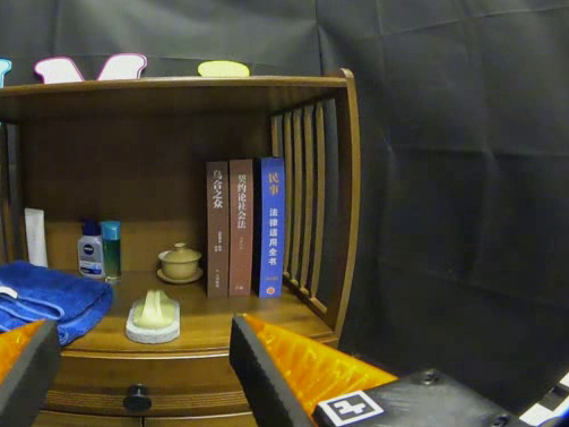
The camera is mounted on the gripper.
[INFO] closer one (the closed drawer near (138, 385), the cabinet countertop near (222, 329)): The closed drawer
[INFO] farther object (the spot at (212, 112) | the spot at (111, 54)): The spot at (111, 54)
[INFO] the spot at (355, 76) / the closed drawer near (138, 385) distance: 45.4 inches
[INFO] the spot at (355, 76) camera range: 45.7 inches
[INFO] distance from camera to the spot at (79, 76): 35.2 inches
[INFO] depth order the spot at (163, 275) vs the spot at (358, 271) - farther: The spot at (358, 271)
